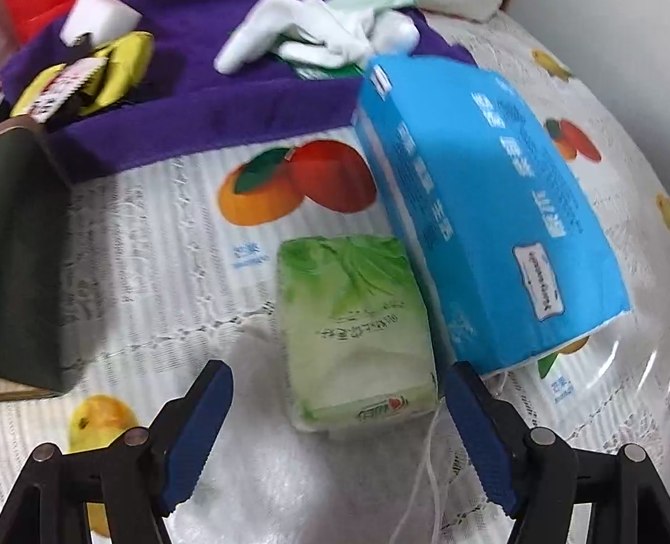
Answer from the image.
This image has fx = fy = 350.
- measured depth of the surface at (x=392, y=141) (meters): 0.149
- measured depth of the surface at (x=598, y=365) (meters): 0.160
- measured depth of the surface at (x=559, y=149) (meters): 0.236
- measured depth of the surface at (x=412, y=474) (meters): 0.127
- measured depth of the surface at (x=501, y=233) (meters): 0.113
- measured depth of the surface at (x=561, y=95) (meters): 0.289
